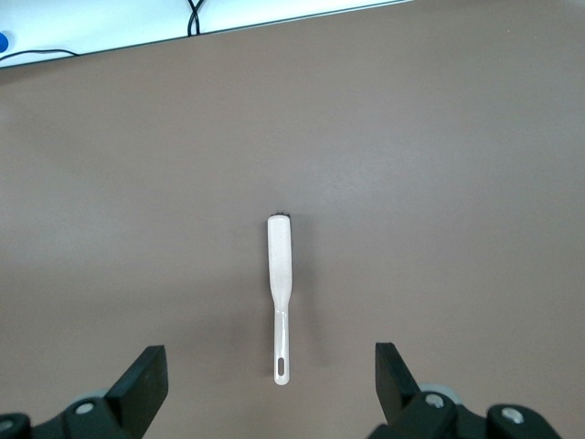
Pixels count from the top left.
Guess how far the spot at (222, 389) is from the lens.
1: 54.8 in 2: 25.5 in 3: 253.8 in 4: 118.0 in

2

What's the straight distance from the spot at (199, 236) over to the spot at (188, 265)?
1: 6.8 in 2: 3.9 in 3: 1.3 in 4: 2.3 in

4

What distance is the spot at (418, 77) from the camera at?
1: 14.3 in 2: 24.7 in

2

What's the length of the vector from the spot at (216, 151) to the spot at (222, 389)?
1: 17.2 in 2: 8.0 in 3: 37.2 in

1

